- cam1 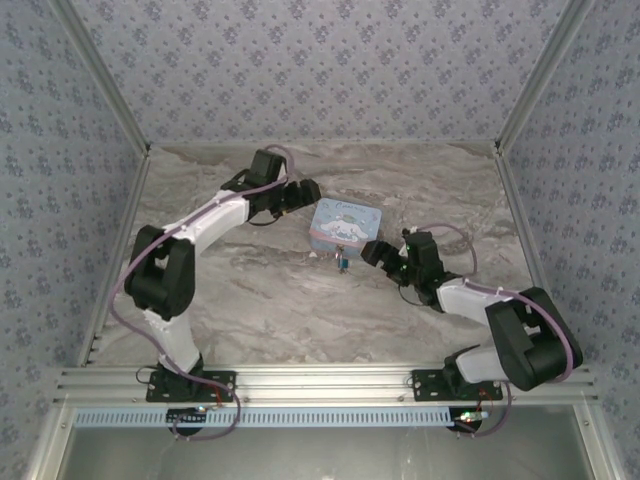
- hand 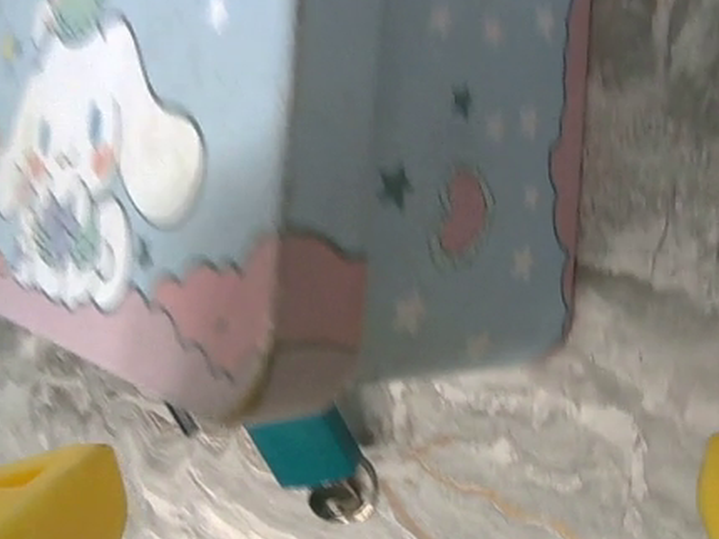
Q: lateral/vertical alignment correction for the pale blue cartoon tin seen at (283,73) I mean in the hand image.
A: Shift 1.6 centimetres left and 5.4 centimetres up.
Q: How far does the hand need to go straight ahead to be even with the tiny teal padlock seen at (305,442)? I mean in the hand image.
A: Roughly 5.8 centimetres.
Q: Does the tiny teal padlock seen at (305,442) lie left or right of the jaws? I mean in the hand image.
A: That's left.
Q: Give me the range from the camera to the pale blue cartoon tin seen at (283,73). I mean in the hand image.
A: Close to 8.4 centimetres.
